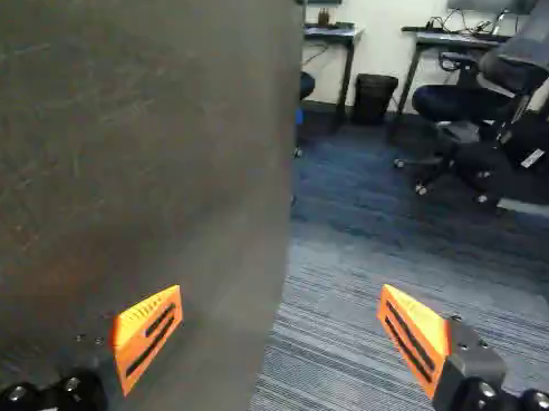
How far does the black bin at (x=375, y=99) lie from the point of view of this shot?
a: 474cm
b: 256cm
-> b
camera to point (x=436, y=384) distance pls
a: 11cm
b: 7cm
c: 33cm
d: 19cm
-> a
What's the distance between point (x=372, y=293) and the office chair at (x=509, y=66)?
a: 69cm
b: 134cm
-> b
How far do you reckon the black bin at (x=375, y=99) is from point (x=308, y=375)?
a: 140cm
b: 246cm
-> b
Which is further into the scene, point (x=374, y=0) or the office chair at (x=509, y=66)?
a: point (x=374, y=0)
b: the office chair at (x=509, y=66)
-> a
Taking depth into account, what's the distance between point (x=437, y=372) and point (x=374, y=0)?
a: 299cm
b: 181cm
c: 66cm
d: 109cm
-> a
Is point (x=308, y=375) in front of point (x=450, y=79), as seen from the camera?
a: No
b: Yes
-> b
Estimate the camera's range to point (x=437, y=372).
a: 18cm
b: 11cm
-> b
